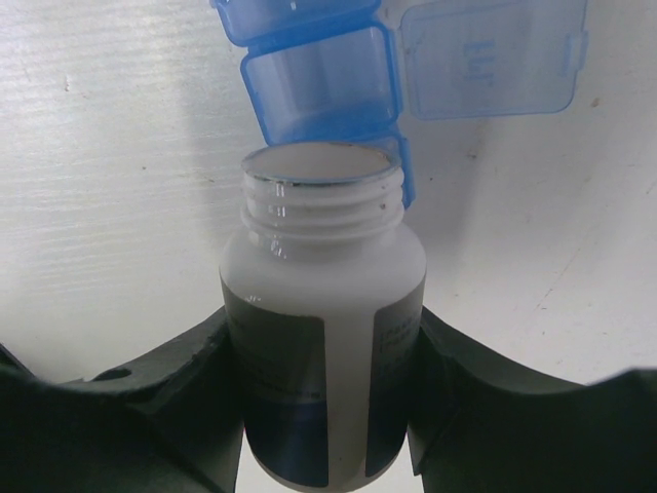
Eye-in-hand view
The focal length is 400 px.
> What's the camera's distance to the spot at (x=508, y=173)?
That's 5.6 inches.
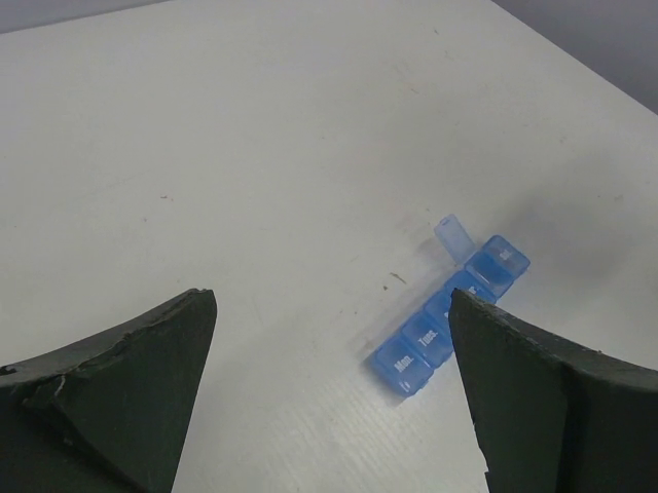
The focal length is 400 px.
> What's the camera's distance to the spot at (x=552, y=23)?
That's 24.7 inches.
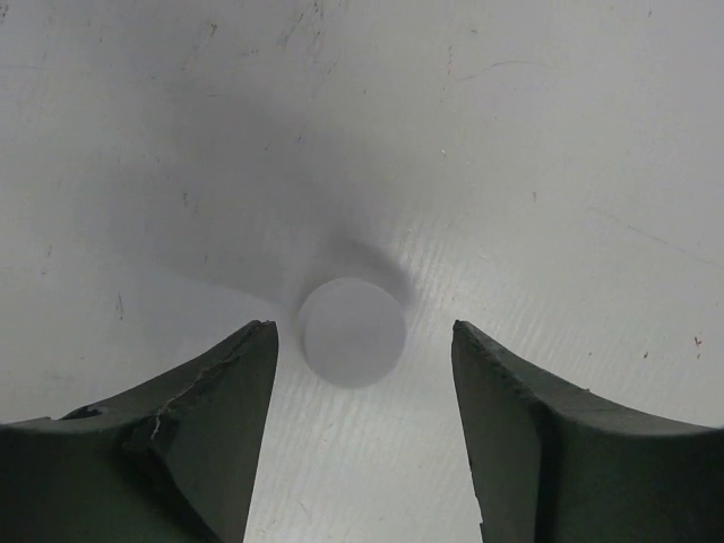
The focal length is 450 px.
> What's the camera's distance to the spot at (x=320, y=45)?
That's 5.8 inches.
